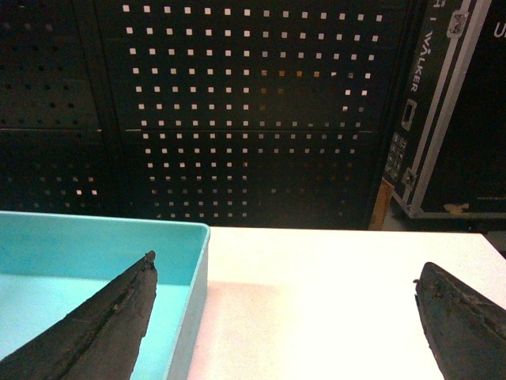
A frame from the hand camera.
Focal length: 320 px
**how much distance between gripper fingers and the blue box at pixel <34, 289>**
From the fingertips, the distance to the blue box at pixel <34, 289> comes to 44.8 centimeters.

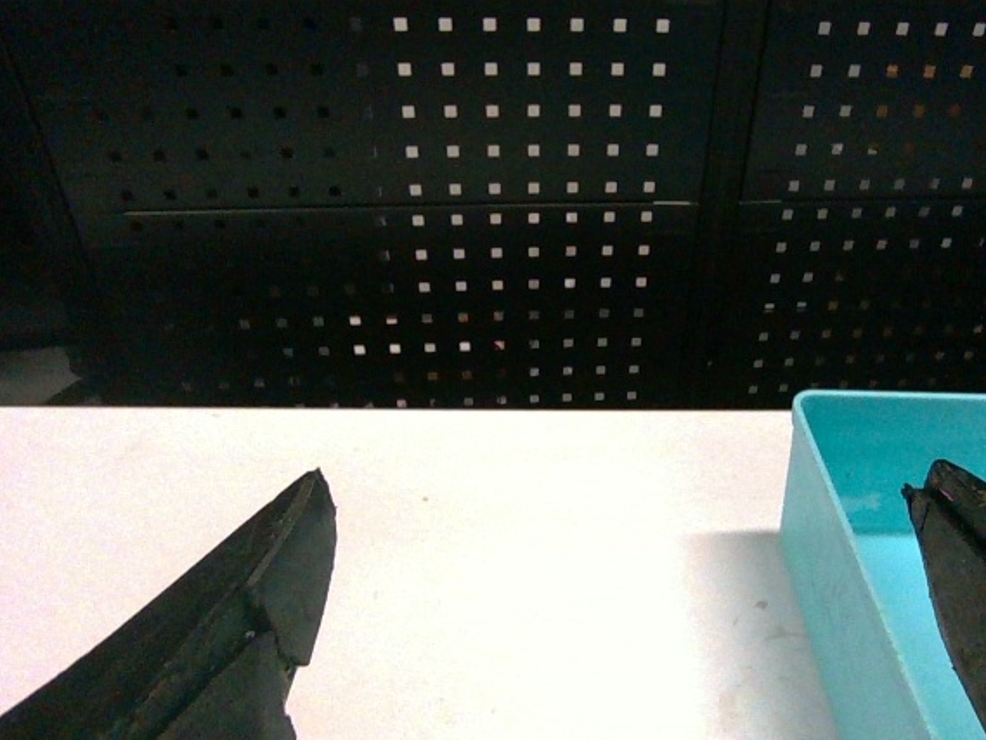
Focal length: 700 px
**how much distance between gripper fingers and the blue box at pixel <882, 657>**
From the fingertips, the distance to the blue box at pixel <882, 657> comes to 20.0 centimeters.

